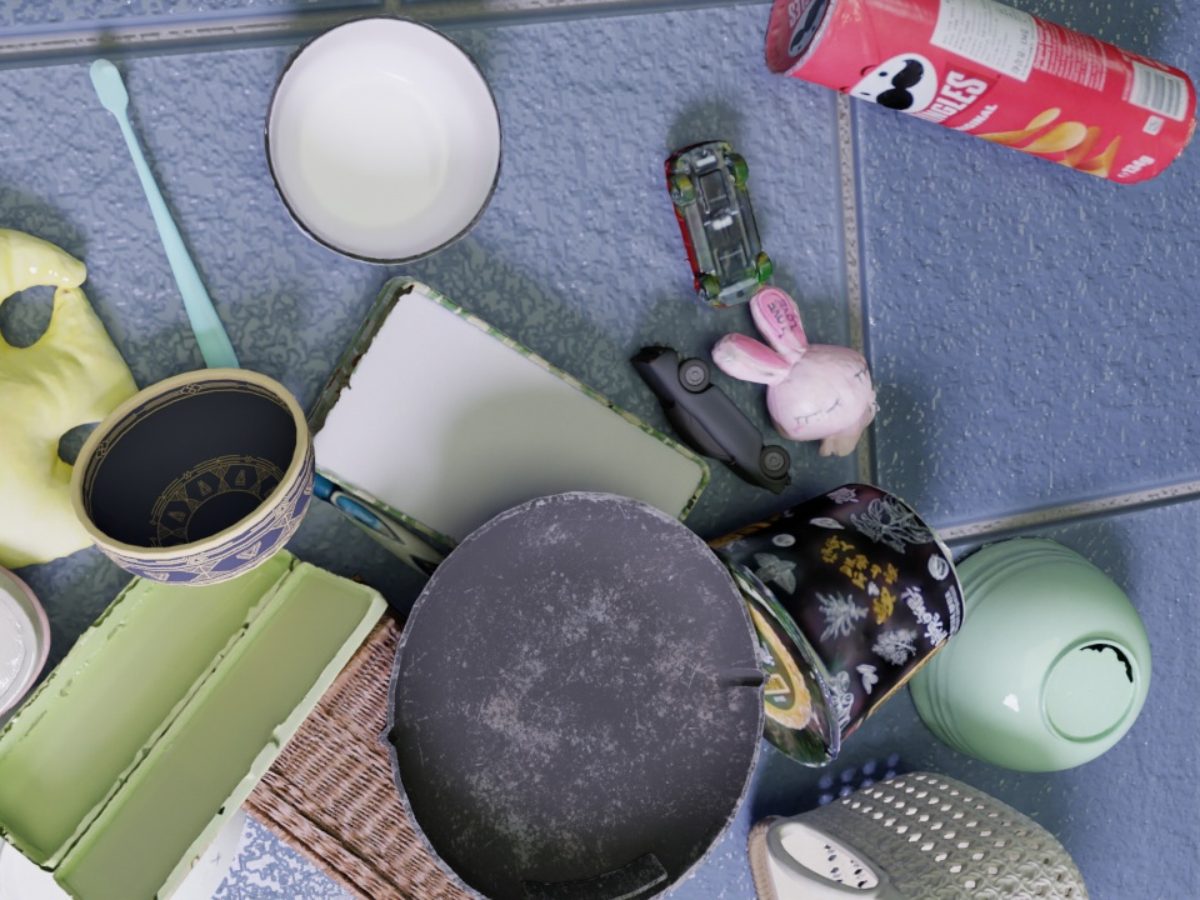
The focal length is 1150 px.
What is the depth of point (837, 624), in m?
0.58
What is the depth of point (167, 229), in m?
0.57
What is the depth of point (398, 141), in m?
0.54
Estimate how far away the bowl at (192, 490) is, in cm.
55.3
